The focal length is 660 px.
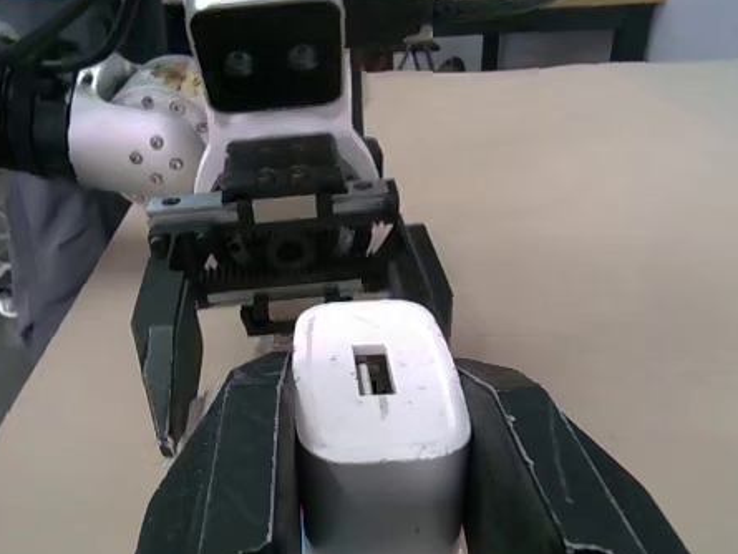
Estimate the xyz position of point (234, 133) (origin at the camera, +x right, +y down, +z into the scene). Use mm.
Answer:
(-42, -45, 205)

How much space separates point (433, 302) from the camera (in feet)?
0.61

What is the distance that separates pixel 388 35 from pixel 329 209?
2.13 inches

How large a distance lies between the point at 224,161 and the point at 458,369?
14.4 centimetres

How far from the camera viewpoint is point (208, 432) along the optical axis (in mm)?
70

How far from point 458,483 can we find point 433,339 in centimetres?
2.2

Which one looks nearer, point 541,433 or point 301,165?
point 541,433

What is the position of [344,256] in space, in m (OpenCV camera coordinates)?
(-0.008, -0.007, 0.217)

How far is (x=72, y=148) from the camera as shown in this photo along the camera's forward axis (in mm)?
283

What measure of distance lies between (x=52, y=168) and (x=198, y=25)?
0.15 meters

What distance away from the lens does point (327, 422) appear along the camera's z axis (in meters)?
0.08

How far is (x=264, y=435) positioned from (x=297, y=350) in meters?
0.02

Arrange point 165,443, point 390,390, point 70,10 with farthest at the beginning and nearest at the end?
point 70,10 → point 165,443 → point 390,390

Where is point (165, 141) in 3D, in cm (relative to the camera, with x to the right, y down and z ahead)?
(-8.8, -5.8, 27.9)

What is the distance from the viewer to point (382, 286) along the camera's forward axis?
8.62 inches

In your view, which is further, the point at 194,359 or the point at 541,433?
the point at 194,359

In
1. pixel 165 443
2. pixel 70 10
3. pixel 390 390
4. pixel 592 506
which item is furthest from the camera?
pixel 70 10

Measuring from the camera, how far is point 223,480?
0.207 ft

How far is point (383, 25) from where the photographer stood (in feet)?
0.64

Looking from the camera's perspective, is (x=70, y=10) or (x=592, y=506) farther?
(x=70, y=10)

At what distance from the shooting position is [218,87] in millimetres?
191

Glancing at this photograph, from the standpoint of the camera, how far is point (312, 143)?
0.20 m
